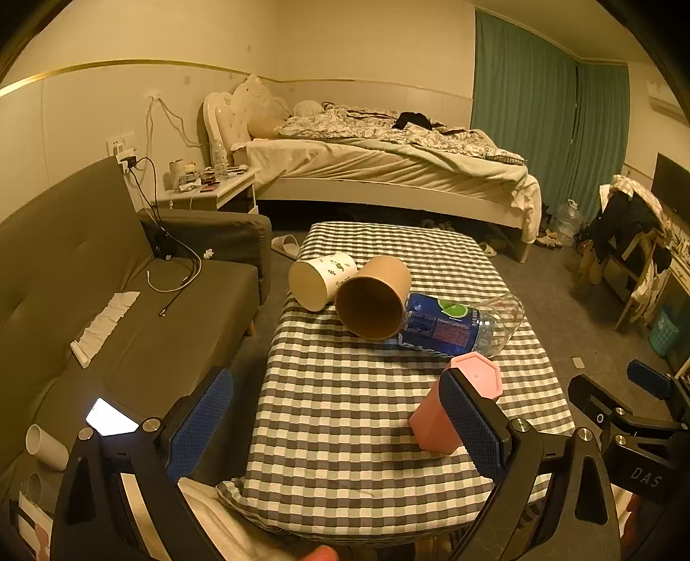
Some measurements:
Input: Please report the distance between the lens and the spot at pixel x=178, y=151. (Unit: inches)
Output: 42.1
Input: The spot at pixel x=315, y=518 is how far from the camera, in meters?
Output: 0.167
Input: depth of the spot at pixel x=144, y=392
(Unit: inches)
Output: 17.7
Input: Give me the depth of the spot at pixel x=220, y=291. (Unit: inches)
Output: 28.5
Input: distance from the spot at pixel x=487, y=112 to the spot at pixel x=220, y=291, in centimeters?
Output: 316.8
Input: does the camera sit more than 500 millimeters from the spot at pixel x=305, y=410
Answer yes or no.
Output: no
